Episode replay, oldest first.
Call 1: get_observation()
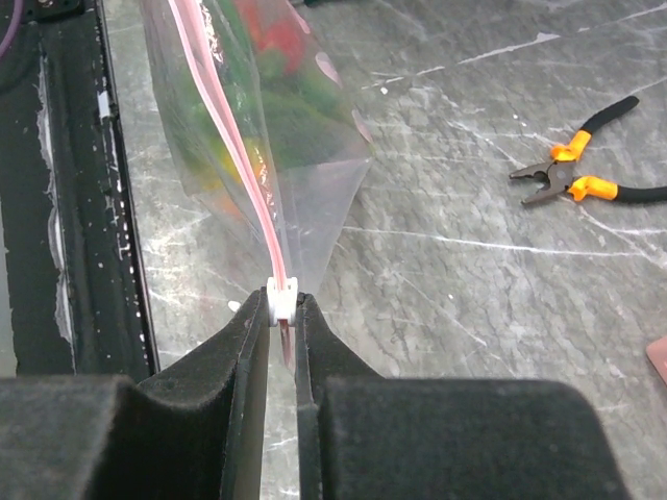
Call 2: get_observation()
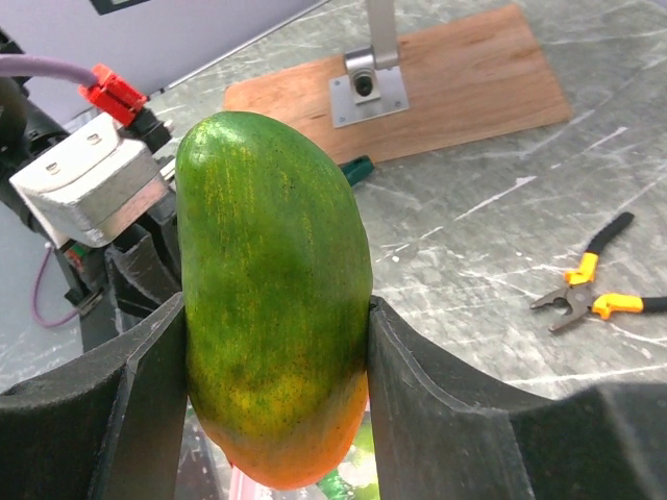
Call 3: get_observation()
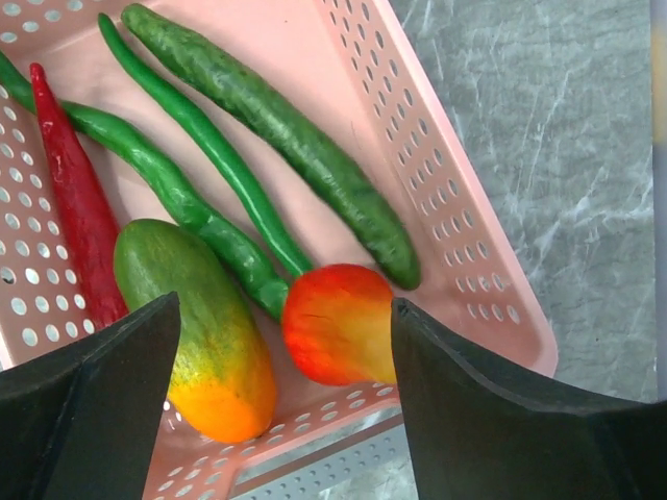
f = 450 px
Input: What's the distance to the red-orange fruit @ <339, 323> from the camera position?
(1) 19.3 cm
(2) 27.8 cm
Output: (1) 19.3 cm
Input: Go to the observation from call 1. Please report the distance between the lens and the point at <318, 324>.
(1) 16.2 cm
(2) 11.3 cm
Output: (2) 11.3 cm
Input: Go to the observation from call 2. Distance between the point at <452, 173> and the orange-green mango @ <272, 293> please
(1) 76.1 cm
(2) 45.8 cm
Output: (2) 45.8 cm
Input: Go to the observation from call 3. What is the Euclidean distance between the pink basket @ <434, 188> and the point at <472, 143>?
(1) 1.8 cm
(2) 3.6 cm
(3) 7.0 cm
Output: (3) 7.0 cm
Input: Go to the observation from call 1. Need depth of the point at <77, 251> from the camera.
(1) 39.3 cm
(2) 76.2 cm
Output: (1) 39.3 cm
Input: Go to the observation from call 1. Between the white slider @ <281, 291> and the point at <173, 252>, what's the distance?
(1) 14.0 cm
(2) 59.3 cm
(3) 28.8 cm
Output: (3) 28.8 cm
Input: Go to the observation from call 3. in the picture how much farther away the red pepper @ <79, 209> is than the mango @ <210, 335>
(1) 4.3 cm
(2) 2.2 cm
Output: (1) 4.3 cm
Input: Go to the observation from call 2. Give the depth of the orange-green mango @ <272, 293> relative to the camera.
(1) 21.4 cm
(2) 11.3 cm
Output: (2) 11.3 cm
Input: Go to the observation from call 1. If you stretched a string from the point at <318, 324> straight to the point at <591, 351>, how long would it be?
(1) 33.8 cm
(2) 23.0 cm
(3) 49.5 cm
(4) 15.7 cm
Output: (1) 33.8 cm
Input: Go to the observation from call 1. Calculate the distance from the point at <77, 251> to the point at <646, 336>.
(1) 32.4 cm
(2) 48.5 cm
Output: (2) 48.5 cm
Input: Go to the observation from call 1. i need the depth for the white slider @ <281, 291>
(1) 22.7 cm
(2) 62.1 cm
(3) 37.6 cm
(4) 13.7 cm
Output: (4) 13.7 cm
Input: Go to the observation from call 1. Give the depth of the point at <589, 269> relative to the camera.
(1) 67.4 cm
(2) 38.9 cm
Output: (2) 38.9 cm
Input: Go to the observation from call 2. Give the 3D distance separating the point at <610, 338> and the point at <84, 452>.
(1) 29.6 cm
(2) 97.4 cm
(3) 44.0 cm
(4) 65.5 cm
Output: (3) 44.0 cm
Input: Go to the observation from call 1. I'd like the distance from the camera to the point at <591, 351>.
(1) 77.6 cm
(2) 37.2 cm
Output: (2) 37.2 cm
